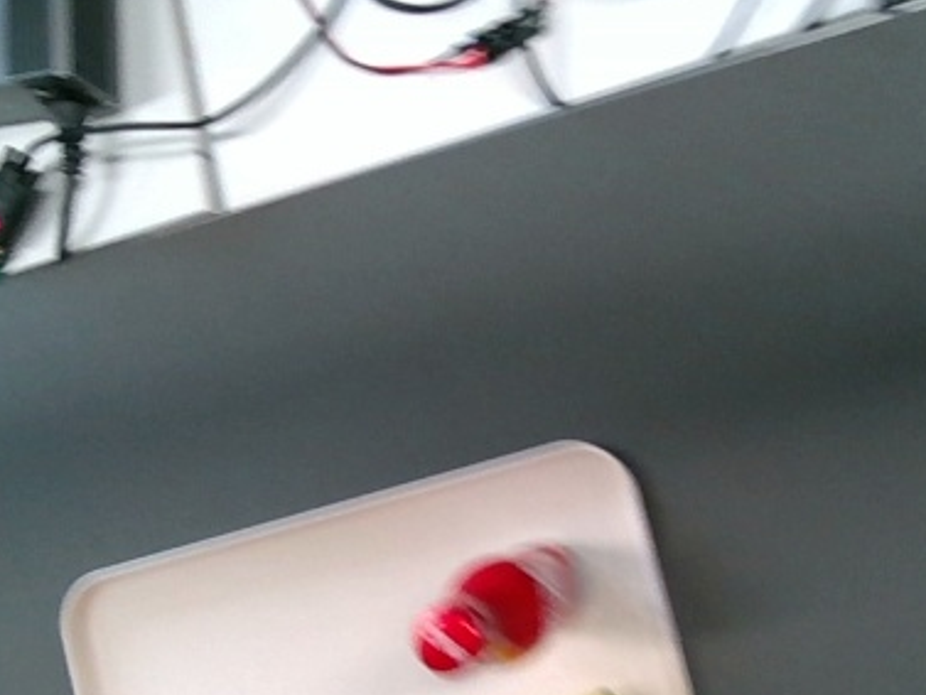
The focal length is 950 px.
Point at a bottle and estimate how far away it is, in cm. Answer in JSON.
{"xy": [507, 605], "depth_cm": 48.6}
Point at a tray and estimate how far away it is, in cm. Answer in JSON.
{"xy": [244, 656], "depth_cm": 57.7}
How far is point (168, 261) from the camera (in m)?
0.594
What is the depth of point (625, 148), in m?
0.543
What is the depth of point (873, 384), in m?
0.513
